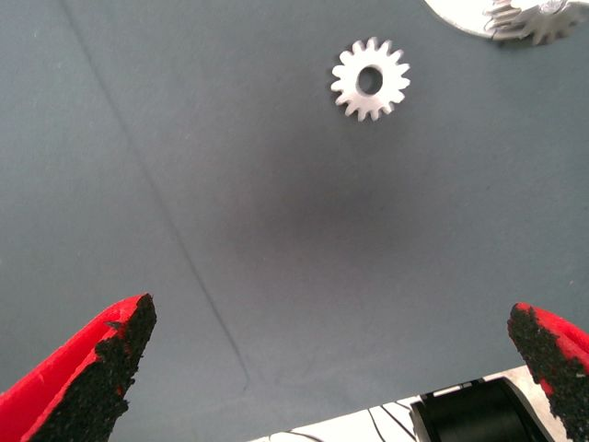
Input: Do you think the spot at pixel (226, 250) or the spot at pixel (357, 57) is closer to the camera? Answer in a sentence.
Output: The spot at pixel (357, 57) is nearer the lens.
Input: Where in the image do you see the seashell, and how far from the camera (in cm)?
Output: I'd need a view that shows the seashell, and this one doesn't.
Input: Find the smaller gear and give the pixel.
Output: (370, 79)
